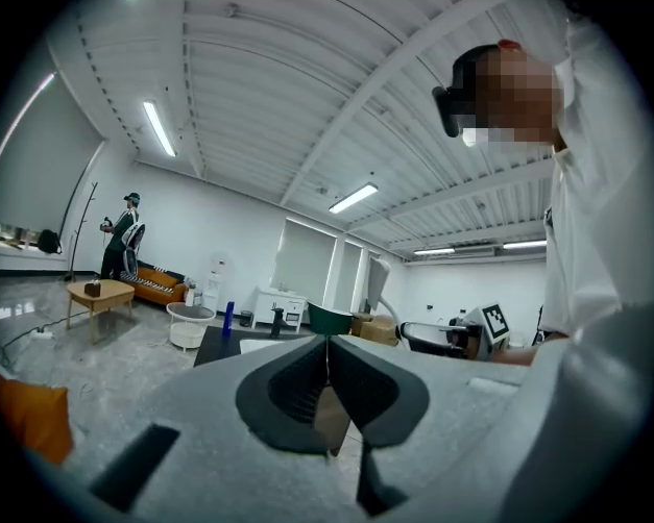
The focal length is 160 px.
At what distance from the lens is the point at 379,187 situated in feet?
8.294

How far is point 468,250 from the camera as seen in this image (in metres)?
3.788

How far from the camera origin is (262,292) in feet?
9.671

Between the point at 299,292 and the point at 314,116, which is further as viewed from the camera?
the point at 299,292

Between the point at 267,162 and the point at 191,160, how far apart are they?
1533mm

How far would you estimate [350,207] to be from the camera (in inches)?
136.38

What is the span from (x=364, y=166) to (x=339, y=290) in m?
3.427

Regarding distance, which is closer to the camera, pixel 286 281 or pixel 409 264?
pixel 286 281

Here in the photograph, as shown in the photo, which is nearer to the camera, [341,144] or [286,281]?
[341,144]

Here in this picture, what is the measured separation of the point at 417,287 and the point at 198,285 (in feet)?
21.821

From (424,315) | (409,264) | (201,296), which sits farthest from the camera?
(409,264)

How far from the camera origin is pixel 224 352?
56.1cm

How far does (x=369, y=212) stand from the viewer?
349.4cm

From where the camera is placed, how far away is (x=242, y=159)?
7.712 ft

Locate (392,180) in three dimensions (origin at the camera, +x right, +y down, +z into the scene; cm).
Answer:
(106.5, -130.9, 227.9)

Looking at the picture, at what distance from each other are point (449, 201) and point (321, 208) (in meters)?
2.721

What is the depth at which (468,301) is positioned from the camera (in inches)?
148.75

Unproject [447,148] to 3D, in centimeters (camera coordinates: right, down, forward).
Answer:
(146.8, -136.7, 137.6)

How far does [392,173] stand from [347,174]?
718 millimetres

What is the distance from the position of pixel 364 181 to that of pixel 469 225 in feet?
8.717

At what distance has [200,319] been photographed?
1469 mm

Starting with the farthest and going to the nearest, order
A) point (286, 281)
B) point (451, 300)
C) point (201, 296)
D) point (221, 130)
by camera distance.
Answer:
point (451, 300) → point (286, 281) → point (201, 296) → point (221, 130)

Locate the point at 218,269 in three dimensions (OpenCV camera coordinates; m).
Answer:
(-2.189, 0.164, 2.819)
